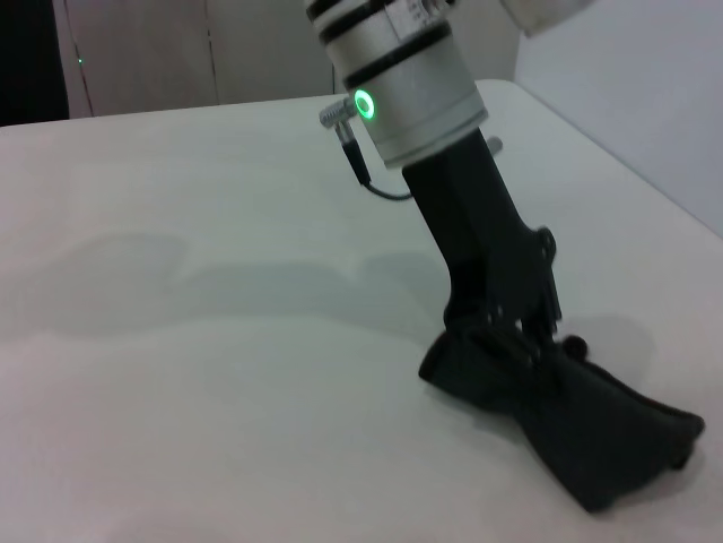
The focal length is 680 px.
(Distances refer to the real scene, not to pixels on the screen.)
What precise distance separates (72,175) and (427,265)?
328 mm

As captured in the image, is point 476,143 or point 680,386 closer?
point 476,143

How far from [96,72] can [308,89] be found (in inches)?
22.90

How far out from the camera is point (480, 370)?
375mm

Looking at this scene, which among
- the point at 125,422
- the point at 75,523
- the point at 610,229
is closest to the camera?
the point at 75,523

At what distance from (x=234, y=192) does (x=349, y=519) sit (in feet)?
1.095

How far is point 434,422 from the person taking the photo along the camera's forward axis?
1.301ft

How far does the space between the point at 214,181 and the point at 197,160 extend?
1.74 inches

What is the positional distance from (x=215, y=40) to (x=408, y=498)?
1.763 meters

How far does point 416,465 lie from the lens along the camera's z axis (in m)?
0.373

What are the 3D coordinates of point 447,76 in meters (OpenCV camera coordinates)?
(0.039, -0.097, 0.338)

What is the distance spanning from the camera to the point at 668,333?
46.6cm

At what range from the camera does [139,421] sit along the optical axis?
1.281ft

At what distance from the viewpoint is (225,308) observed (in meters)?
0.472

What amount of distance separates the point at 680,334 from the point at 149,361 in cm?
34.9

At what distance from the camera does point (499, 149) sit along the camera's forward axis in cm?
67.1

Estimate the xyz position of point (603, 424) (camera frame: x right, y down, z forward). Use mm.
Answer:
(119, 77, 349)

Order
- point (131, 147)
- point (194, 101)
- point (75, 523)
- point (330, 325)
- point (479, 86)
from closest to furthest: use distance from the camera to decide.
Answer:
point (75, 523) < point (330, 325) < point (131, 147) < point (479, 86) < point (194, 101)

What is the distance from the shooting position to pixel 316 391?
1.352ft

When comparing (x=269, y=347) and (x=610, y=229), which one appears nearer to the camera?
(x=269, y=347)

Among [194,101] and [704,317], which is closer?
[704,317]

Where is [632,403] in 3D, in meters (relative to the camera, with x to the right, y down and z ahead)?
(0.135, 0.067, 0.355)

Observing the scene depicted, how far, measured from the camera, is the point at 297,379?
0.420 metres
